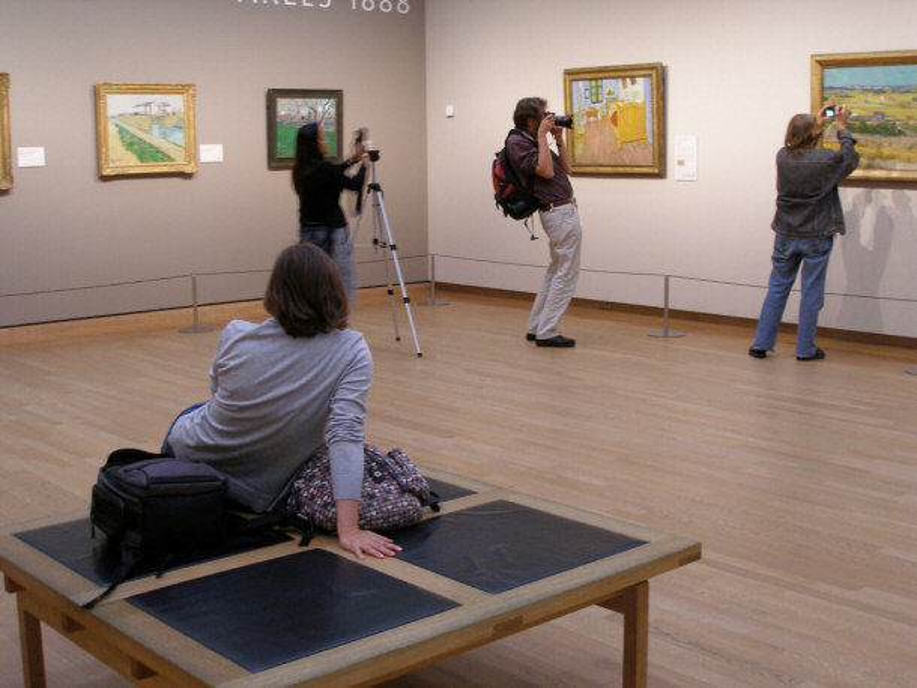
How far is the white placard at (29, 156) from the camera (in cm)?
1095.3
